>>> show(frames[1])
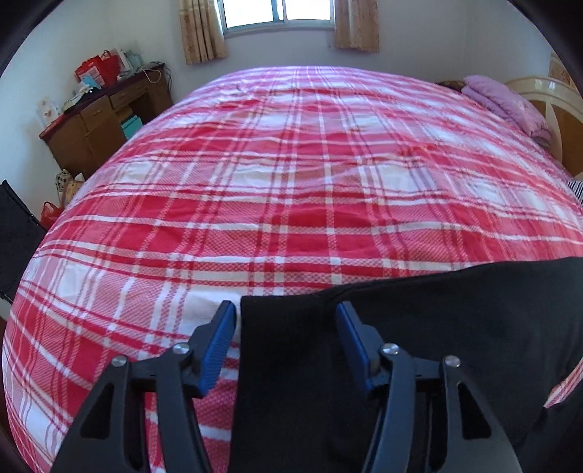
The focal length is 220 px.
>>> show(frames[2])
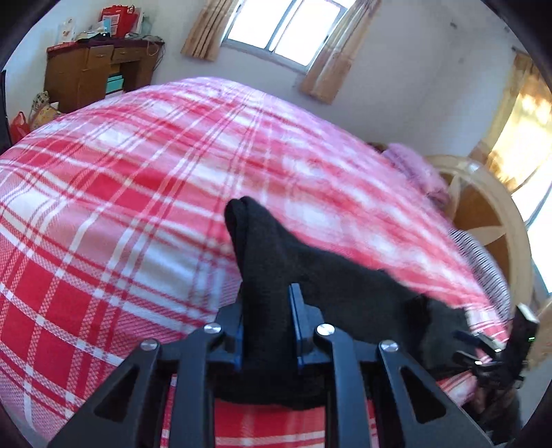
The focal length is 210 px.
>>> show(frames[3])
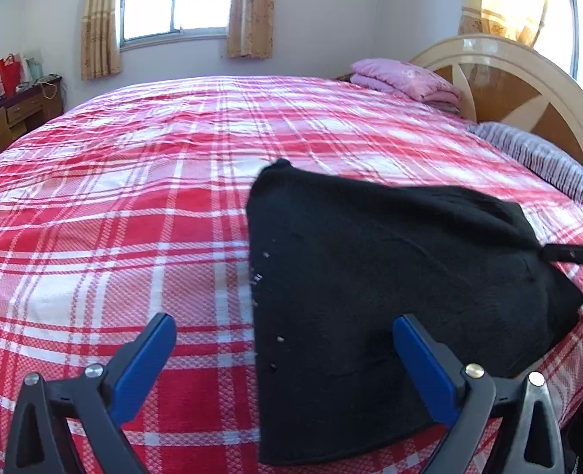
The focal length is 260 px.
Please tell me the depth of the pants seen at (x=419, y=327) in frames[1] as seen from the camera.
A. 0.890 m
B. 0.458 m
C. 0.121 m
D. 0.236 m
C
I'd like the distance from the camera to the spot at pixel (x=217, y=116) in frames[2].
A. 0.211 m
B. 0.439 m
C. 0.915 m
B
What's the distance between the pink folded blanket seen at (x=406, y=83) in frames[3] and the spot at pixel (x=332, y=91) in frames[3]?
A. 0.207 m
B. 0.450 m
B
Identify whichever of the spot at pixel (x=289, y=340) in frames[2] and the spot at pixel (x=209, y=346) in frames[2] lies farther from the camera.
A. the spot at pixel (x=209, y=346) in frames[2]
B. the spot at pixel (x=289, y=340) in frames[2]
B
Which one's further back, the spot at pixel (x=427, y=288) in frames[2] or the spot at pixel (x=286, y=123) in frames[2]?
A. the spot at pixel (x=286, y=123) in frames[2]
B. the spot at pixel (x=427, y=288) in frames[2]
A
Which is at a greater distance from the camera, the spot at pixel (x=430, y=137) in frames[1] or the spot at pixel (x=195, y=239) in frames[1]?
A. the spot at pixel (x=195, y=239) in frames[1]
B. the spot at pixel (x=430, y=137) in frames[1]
B
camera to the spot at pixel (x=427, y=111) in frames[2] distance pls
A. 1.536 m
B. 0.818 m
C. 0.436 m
A
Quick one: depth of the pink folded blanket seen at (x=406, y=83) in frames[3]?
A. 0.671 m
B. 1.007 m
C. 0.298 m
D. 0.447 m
B
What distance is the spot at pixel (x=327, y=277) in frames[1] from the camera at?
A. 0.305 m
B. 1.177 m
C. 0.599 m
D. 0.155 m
D
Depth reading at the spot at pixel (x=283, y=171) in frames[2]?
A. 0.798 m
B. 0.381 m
B
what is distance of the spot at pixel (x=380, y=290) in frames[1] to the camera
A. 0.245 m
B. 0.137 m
B
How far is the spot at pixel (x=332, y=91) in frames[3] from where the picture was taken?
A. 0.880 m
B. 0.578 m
A
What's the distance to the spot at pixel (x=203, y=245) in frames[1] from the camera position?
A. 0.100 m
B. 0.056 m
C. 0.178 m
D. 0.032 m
C
